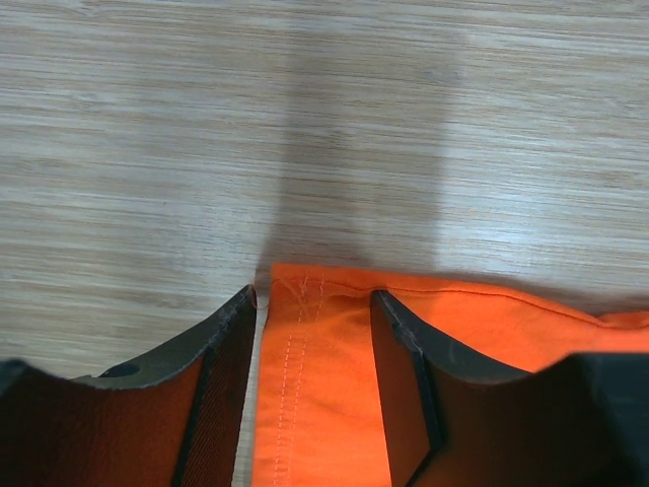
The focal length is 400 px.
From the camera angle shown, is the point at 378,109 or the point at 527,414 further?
the point at 378,109

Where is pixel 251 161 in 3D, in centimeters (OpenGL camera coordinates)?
(-2.5, 2.9, -13.6)

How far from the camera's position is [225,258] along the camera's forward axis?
15.0cm

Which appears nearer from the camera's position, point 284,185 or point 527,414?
point 527,414

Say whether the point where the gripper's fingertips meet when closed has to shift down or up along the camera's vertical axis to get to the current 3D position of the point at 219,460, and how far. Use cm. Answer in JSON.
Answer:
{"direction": "down", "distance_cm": 3.1}

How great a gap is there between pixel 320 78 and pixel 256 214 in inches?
2.00

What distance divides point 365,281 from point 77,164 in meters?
0.111

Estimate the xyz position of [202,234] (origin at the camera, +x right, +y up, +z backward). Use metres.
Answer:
(-0.045, 0.004, -0.147)

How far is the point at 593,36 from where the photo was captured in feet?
0.383

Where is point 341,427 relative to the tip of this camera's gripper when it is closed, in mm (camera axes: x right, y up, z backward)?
(10, -62, -26)

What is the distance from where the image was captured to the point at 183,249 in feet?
0.490

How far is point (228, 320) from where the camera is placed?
0.354 feet

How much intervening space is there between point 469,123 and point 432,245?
0.142 ft

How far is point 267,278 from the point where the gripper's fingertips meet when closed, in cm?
2.0

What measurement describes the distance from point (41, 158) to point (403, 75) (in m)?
0.127

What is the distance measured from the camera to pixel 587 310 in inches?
5.97

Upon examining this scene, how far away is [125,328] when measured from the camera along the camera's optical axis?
6.48 inches

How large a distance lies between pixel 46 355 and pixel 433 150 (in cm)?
18.1

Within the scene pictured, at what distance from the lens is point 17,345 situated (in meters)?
0.171

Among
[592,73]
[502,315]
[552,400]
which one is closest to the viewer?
[552,400]

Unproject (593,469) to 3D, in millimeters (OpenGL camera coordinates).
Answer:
(24, -20, -35)

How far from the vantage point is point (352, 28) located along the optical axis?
0.119 metres

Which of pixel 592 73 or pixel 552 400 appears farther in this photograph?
pixel 592 73

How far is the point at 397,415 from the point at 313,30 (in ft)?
0.366

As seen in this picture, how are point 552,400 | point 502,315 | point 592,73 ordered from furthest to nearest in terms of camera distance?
1. point 502,315
2. point 592,73
3. point 552,400

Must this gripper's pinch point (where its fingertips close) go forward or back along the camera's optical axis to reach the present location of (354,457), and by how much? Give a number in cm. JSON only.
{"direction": "forward", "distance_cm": 3.2}

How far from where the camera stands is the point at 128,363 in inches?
3.10
